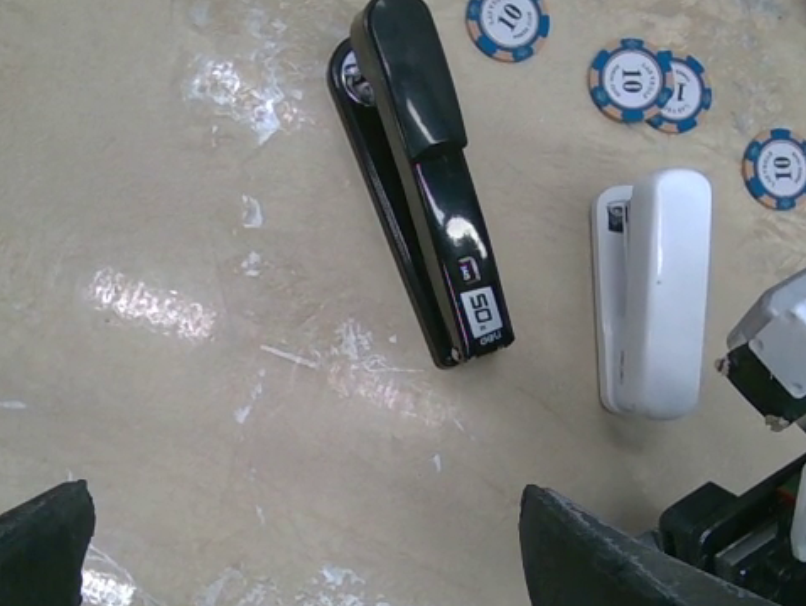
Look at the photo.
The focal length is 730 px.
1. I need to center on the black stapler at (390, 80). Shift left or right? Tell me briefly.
Right, as far as I can tell.
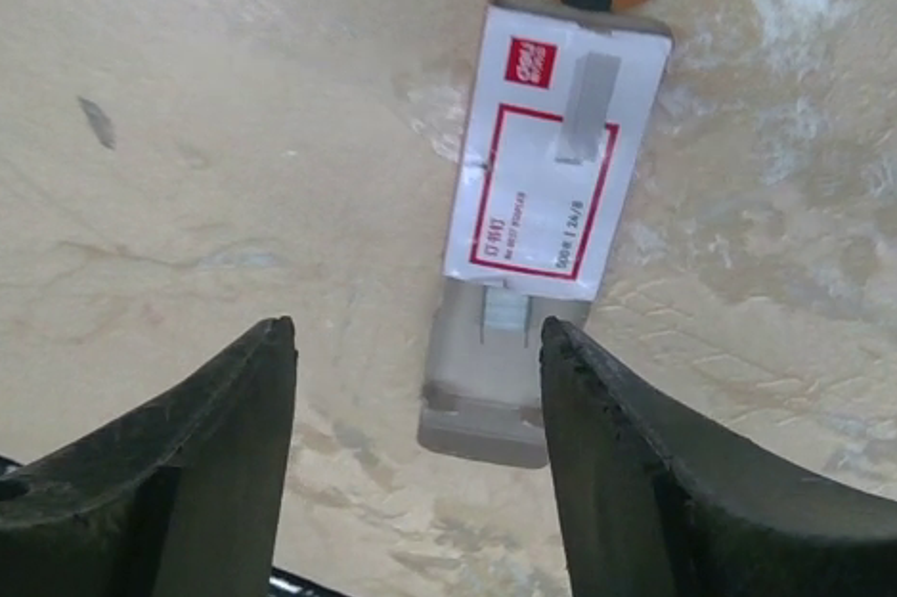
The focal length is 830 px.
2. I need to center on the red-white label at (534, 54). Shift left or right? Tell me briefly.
Right, as far as I can tell.
